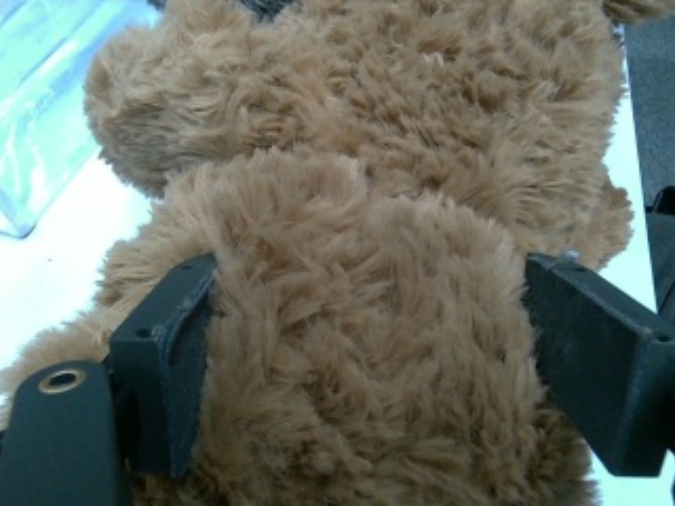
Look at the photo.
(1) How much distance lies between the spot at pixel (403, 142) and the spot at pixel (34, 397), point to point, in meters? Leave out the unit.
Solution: 0.117
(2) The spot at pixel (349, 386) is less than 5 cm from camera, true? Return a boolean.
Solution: false
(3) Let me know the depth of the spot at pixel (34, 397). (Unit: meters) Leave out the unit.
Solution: 0.060
